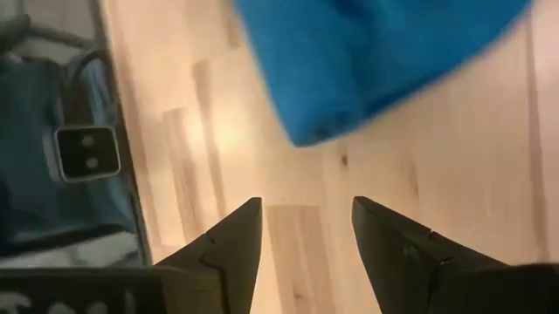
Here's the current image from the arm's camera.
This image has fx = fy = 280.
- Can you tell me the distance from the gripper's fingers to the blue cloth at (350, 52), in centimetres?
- The gap is 7 centimetres.
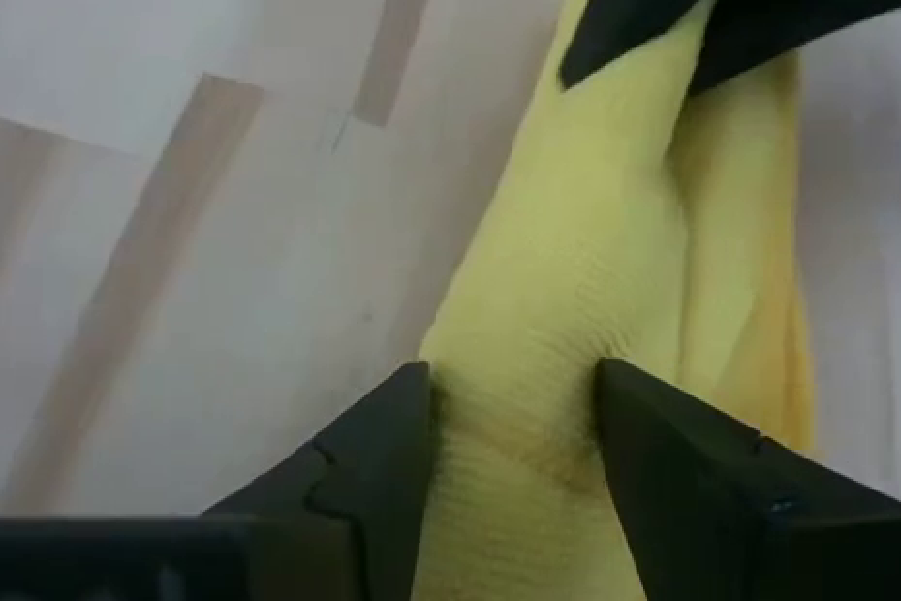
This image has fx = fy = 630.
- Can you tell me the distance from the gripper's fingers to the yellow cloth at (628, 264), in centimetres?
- The gap is 3 centimetres.
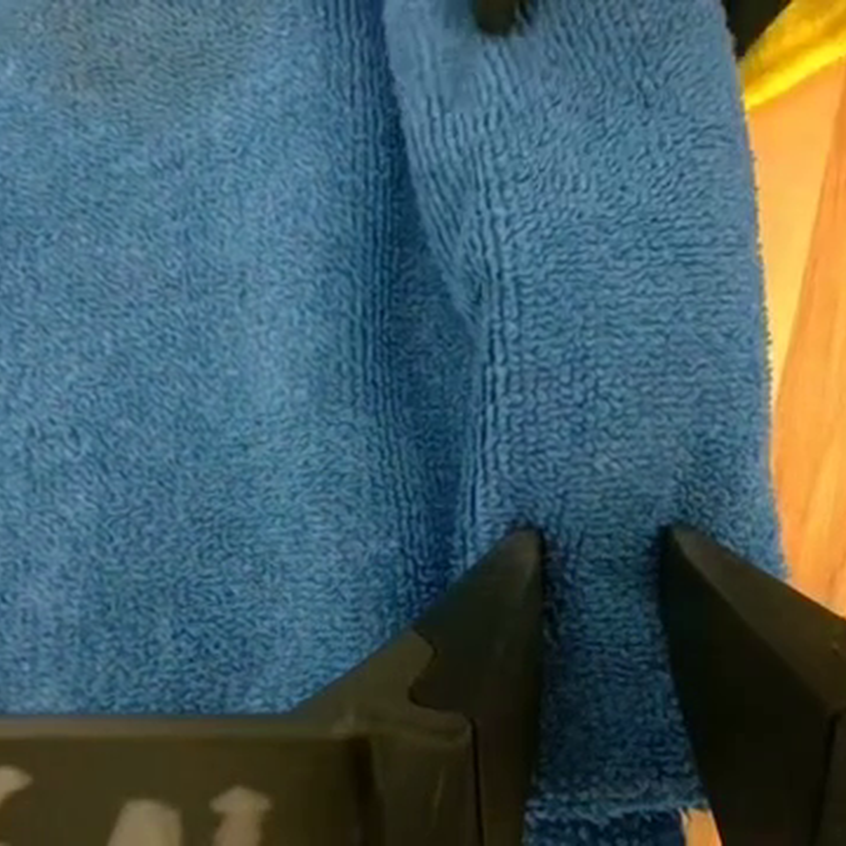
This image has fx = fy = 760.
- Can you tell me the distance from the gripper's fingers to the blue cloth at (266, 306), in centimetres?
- The gap is 6 centimetres.
